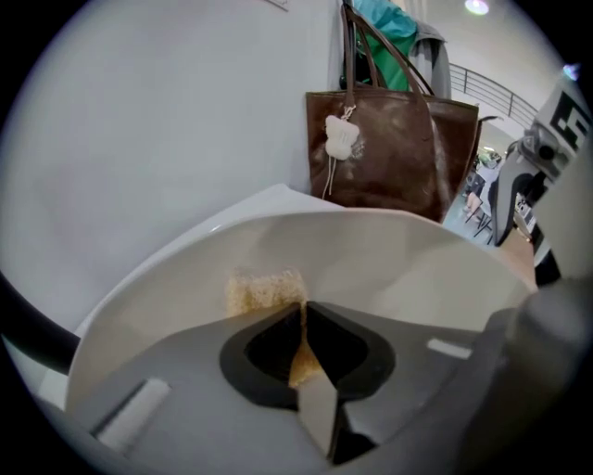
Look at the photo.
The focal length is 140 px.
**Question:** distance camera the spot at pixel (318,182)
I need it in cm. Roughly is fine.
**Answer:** 31 centimetres.

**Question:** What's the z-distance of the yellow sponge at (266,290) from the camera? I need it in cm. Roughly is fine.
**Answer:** 11 centimetres.

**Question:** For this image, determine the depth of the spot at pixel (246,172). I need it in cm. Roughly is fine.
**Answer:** 21 centimetres.

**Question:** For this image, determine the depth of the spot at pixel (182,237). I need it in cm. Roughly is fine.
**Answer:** 14 centimetres.

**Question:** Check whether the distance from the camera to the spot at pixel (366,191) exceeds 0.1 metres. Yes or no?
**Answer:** Yes.

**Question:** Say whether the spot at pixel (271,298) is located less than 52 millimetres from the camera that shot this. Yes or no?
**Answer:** No.

